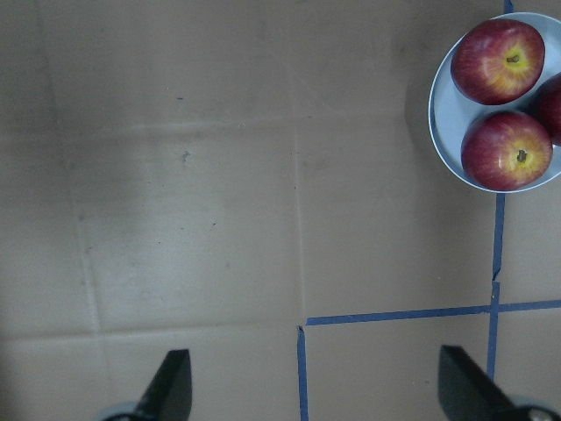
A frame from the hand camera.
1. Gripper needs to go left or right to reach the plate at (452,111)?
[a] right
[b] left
[a] right
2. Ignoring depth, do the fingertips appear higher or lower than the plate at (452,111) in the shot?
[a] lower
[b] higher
[a] lower
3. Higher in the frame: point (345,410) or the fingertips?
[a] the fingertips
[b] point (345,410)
[a] the fingertips
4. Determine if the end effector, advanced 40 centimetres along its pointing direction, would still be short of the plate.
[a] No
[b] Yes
[a] No
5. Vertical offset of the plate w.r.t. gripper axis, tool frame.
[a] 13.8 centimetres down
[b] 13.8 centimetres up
[b] 13.8 centimetres up
